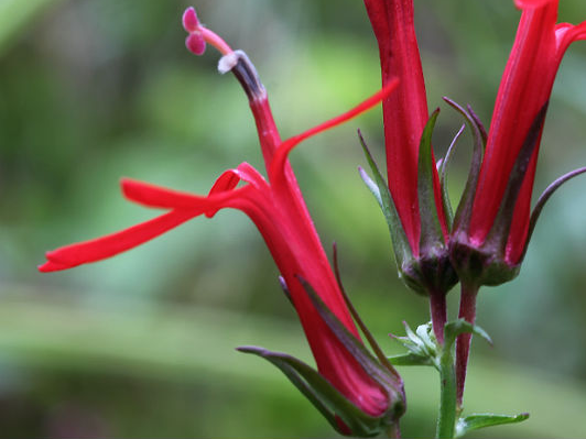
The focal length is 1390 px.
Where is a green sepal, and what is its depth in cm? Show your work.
Location: (432, 220)
Edge pixels: (432, 112), (436, 295)
Size in pixels = √((436 - 432)² + (295 - 112)²) = 183 px
Real size ≈ 1.6 cm
Distance from the camera = focal length · real size / size in pixels = 1390 · 1.6 / 183 = 12.2 cm
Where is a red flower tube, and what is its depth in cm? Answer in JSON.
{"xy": [404, 120], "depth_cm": 12.8}
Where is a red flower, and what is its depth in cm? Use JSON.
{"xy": [538, 81], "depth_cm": 12.4}
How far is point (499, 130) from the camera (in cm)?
12.4
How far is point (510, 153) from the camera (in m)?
0.123
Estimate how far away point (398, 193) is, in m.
0.126
